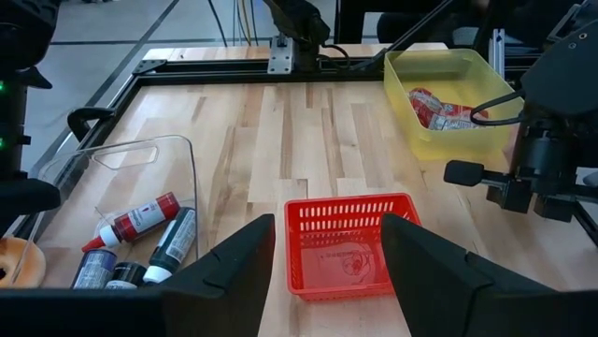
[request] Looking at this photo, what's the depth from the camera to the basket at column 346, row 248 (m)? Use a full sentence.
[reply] The range from the camera to the basket at column 346, row 248 is 0.379 m.
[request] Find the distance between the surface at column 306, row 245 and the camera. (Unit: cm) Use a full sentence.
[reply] The surface at column 306, row 245 lies at roughly 38.2 cm from the camera.
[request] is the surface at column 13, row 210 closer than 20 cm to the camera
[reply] No
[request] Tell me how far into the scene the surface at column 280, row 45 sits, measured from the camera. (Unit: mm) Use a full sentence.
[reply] In camera coordinates, the surface at column 280, row 45 has a depth of 719 mm.
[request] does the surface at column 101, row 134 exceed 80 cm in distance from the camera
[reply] No
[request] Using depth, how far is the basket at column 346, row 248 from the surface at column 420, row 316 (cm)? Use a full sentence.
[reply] The actual distance between the basket at column 346, row 248 and the surface at column 420, row 316 is close to 30.6 cm.
